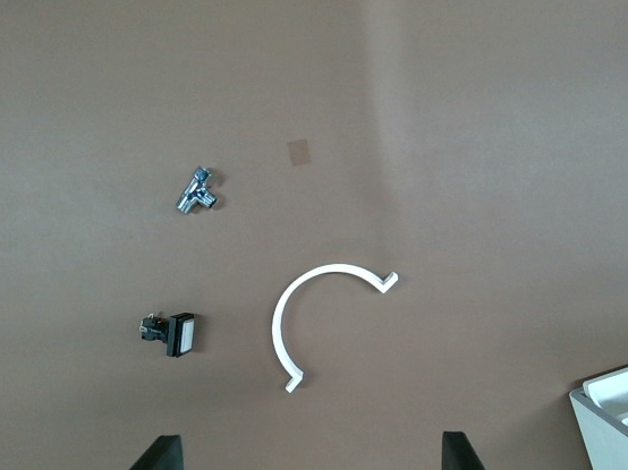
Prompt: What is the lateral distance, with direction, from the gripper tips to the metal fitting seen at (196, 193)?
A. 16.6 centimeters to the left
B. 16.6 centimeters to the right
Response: A

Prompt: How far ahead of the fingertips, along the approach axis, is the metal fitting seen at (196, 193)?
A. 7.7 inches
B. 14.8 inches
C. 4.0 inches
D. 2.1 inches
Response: B

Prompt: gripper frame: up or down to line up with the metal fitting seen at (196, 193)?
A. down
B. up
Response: B

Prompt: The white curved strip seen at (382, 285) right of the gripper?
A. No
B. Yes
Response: B

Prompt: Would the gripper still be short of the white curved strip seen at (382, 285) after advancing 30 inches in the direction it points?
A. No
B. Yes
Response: A

